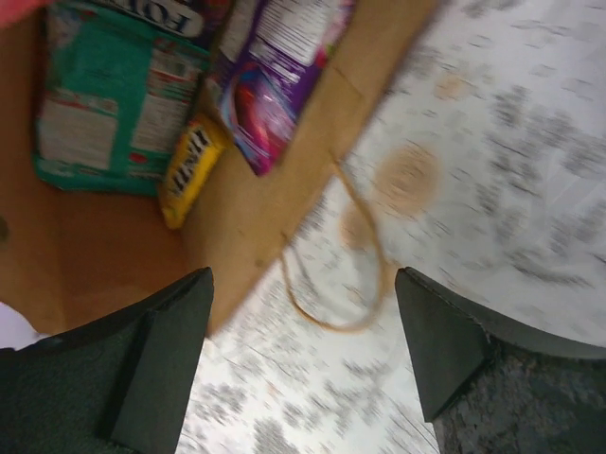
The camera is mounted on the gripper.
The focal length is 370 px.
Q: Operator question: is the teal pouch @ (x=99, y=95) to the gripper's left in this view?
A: Yes.
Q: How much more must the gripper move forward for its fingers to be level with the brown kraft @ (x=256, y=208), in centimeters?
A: 12.8 centimeters.
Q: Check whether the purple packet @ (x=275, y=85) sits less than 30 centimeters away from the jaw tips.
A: Yes.
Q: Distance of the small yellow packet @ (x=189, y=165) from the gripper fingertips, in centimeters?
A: 25.4 centimeters.
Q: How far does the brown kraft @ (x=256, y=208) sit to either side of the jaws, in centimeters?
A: Left by 4.1 centimeters.
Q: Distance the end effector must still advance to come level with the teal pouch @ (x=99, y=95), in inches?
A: 8.9 inches.
